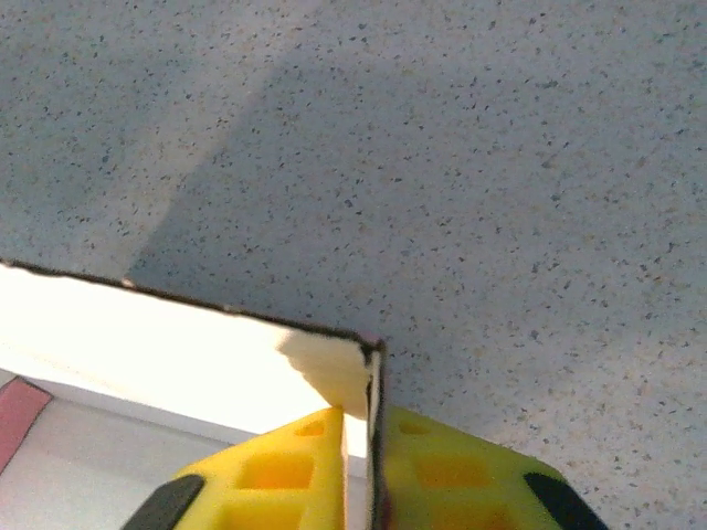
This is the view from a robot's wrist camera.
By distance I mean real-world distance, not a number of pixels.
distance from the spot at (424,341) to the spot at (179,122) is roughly 19.0 cm
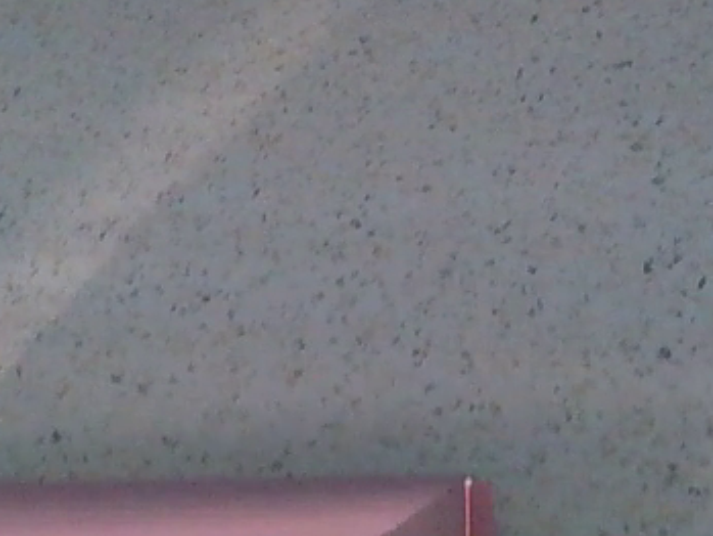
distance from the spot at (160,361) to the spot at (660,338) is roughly 15.8 cm
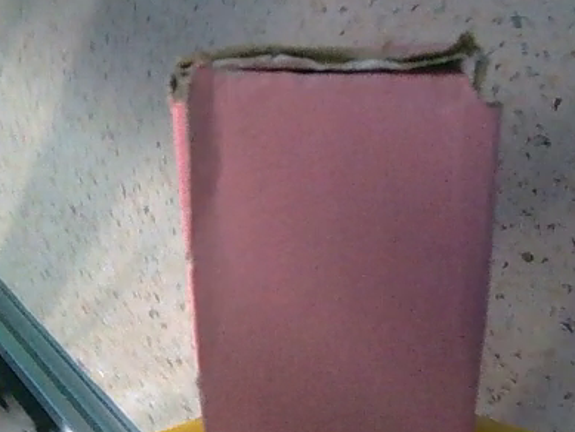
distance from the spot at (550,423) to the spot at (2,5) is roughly 39.6 cm
